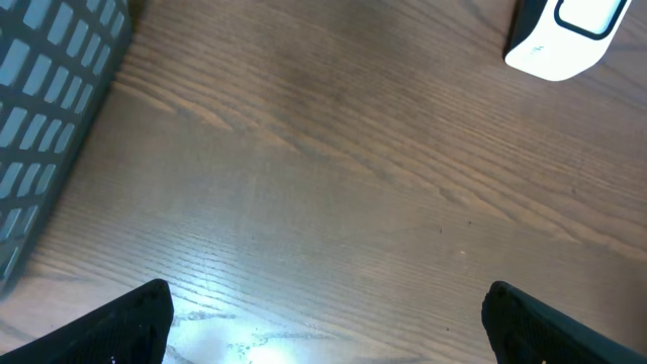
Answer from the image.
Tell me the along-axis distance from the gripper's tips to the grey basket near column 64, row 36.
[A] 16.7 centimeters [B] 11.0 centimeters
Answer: [A] 16.7 centimeters
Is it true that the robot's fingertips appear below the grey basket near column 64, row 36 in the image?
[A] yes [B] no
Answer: [A] yes
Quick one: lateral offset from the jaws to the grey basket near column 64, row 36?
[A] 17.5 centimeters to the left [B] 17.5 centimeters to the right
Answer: [A] 17.5 centimeters to the left
